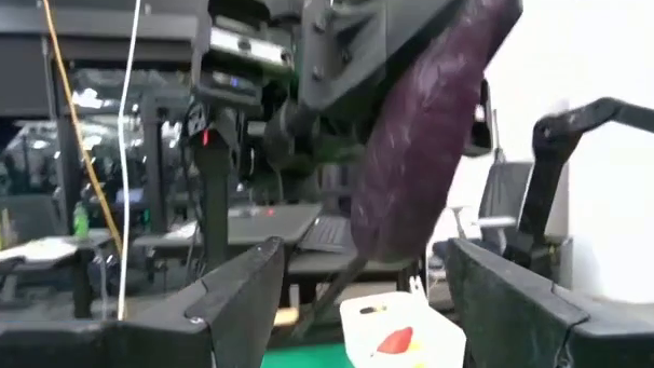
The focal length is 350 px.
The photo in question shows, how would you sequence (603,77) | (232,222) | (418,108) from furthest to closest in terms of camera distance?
(603,77), (232,222), (418,108)

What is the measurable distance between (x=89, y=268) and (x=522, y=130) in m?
3.365

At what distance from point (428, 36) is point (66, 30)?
3.211 meters

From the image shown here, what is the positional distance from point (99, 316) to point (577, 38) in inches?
151.58

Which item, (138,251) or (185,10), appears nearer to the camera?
(138,251)

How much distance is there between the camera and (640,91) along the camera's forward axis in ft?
7.195

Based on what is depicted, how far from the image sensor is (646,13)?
216.7 cm

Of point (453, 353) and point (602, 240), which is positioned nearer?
point (453, 353)

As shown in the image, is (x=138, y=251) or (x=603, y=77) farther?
(x=603, y=77)

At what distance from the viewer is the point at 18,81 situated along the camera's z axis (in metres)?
2.683

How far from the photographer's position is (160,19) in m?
2.717

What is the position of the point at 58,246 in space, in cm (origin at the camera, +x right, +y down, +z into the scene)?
(-145.6, 34.0, 191.4)

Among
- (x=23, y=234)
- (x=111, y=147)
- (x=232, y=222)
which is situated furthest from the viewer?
(x=111, y=147)

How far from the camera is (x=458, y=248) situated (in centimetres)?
9.8

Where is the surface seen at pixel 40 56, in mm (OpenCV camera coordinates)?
(-2164, -962, 2693)

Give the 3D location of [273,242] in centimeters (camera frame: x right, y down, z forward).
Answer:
(-1.5, 1.6, 9.9)

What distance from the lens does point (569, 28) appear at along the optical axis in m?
2.639

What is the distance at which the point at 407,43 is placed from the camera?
0.137m

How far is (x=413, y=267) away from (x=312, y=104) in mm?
567

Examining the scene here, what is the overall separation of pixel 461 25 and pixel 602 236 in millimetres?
3235

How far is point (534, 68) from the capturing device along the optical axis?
2.917 metres

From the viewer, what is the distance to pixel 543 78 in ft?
9.345

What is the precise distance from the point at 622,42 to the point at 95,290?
371.8cm
